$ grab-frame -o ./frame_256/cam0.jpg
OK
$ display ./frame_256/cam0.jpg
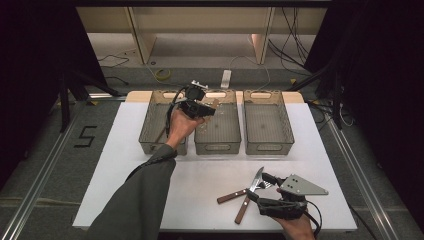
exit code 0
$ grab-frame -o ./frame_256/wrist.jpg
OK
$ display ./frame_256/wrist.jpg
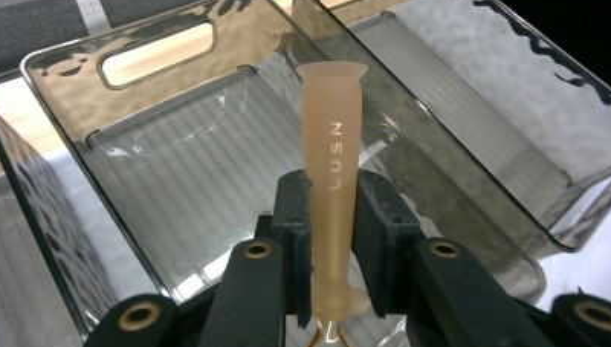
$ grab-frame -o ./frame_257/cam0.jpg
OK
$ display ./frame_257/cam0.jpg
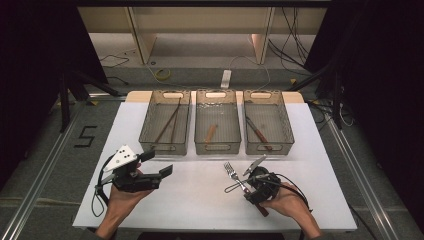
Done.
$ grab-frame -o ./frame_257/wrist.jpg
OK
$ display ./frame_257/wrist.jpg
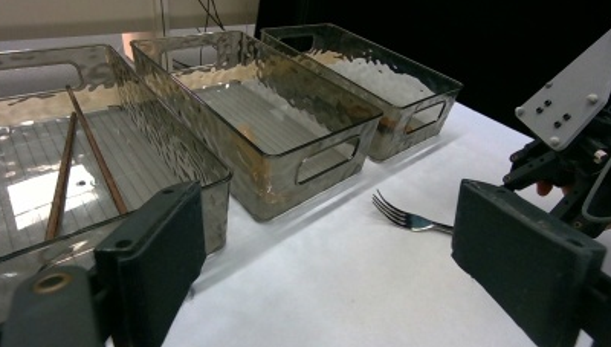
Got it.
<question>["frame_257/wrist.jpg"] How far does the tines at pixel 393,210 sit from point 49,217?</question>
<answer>Straight line: 30.1cm.</answer>
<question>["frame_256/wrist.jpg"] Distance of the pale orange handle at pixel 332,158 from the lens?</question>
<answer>Somewhere near 8.2cm.</answer>
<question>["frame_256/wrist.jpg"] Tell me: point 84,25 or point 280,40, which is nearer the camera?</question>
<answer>The nearer one is point 280,40.</answer>
